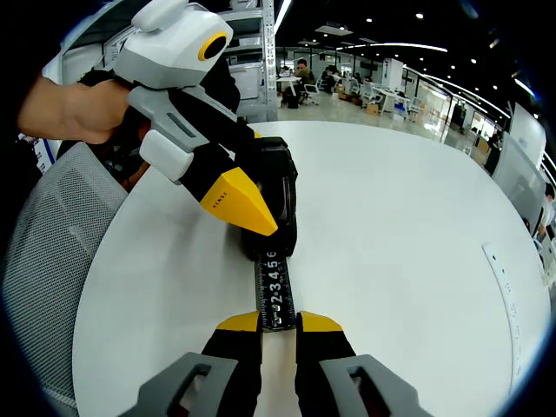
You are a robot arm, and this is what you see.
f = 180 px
distance from camera to the blade at (275, 287)? A rough figure will do.
Answer:
Somewhere near 0.12 m.
Estimate how far from the lens point (400, 97) is. A rough figure will do.
Answer:
2.89 m.
Camera distance of point (272, 274)? A rough figure will do.
Answer:
Looks like 0.13 m.
Is point (411, 262) less than 0.4 m away from where the picture was taken?
Answer:
Yes.
What's the range from the camera to point (410, 125)? A rough figure will do.
Answer:
I'd say 3.02 m.
Depth to point (308, 139), please. A rough figure will do.
Answer:
0.34 m or so.
